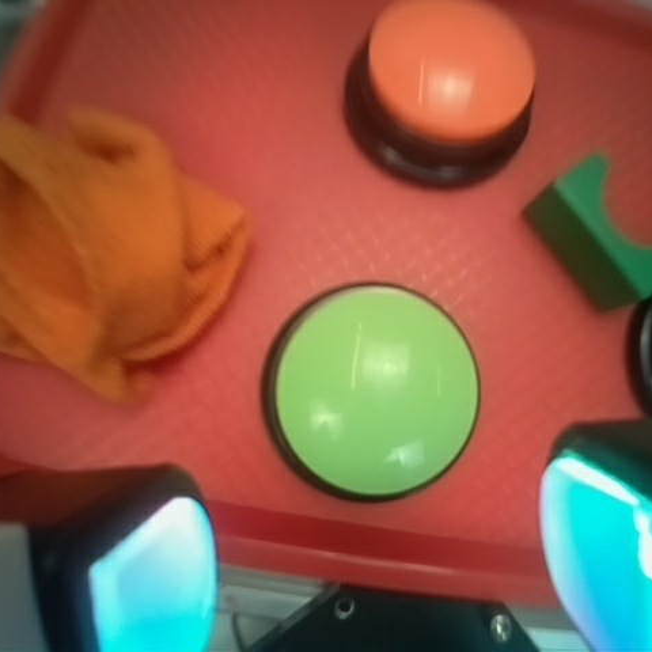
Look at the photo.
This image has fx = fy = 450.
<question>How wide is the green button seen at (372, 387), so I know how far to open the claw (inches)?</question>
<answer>Roughly 3.0 in.</answer>
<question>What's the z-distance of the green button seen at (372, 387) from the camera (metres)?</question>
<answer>It's about 0.150 m away.</answer>
